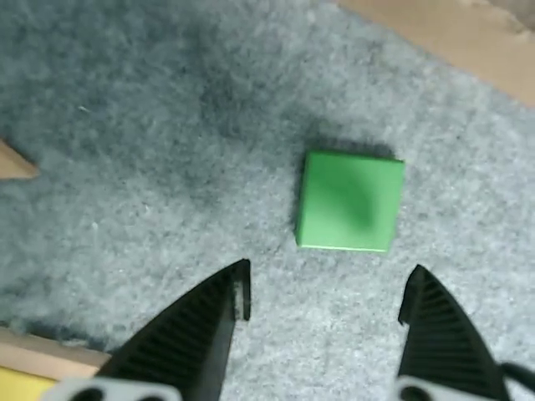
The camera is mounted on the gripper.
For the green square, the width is 39 millimeters.
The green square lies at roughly 143 millimeters from the camera.
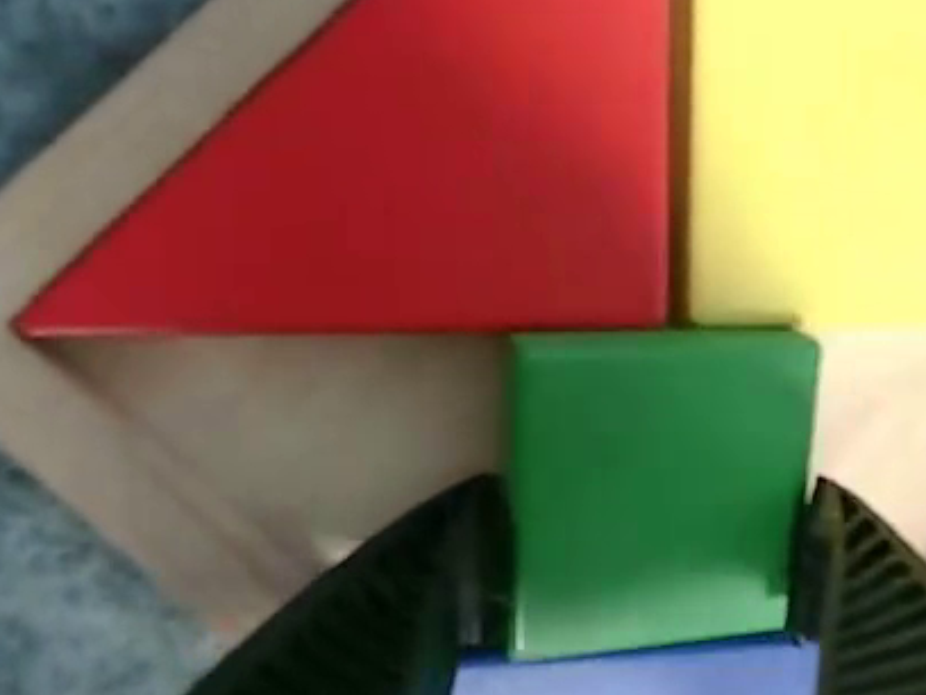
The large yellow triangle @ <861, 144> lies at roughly 122 millimeters from the camera.
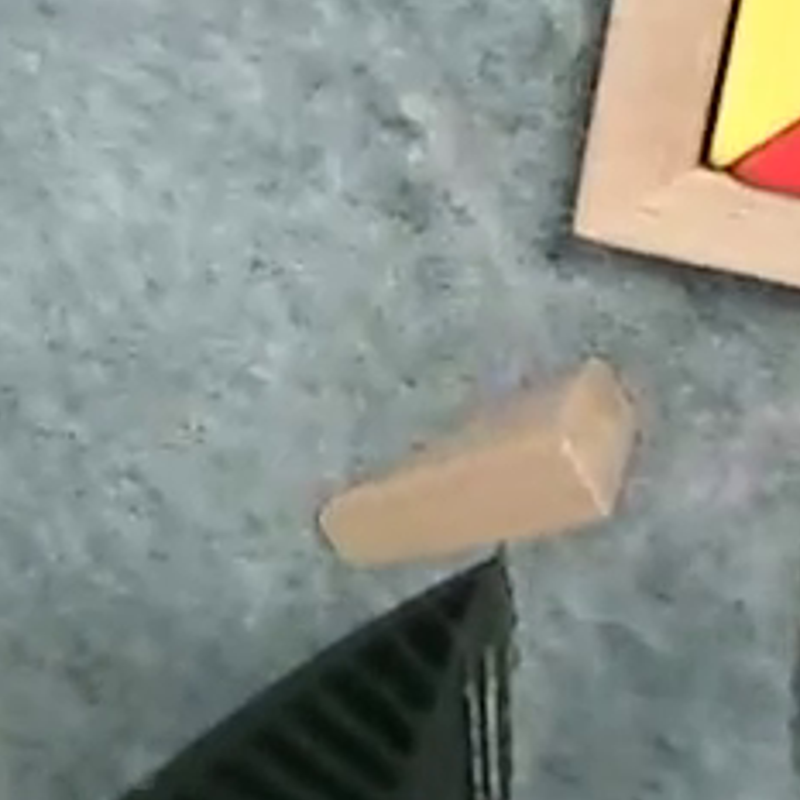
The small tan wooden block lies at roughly 153 millimeters from the camera.
